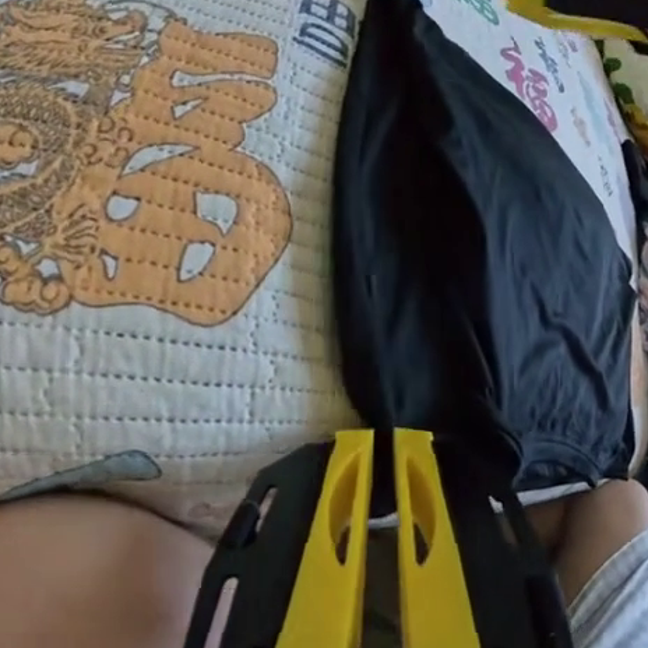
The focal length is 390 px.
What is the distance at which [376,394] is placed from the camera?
0.530ft

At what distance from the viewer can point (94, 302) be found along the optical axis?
0.400ft

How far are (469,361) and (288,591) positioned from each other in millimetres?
151

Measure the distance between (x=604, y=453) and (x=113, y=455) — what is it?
0.474 m

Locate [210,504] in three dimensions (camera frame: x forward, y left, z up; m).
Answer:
(0.147, 0.049, -0.071)

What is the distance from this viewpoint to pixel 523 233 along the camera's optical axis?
27.4cm

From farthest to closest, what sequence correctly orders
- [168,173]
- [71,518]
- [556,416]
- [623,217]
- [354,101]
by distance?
1. [623,217]
2. [556,416]
3. [354,101]
4. [168,173]
5. [71,518]

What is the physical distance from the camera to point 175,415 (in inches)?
5.22

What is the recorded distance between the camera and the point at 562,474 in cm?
31.8

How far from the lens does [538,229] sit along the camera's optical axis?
0.288m

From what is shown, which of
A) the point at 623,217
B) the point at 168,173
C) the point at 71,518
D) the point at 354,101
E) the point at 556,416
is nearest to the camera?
the point at 71,518

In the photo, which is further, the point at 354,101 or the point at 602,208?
the point at 602,208

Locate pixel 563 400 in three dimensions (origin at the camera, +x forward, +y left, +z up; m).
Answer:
(0.308, -0.217, -0.061)

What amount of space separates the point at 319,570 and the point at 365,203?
16.7 cm

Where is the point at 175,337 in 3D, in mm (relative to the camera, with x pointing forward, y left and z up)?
(136, 53, -3)

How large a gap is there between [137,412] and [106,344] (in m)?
0.025

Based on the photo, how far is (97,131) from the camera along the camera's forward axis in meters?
0.138

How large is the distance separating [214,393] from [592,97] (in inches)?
34.00

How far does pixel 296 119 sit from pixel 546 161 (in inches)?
9.51

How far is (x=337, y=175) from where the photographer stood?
0.634ft

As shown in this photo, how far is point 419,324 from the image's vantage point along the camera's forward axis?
19.0cm

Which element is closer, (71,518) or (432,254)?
(71,518)

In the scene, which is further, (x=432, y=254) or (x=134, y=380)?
(x=432, y=254)
